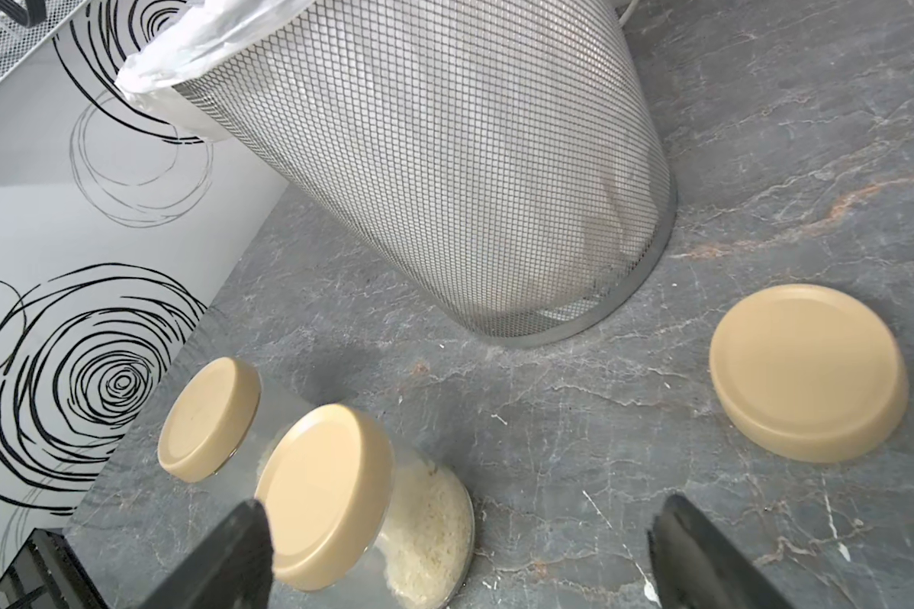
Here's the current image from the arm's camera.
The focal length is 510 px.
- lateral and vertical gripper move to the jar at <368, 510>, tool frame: left by 4.8 cm, down by 14.0 cm
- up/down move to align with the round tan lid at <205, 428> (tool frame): down by 18.7 cm
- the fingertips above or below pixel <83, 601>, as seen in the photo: above
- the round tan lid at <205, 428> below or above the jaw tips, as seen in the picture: above
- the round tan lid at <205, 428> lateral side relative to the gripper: left
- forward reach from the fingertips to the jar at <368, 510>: 10.6 cm
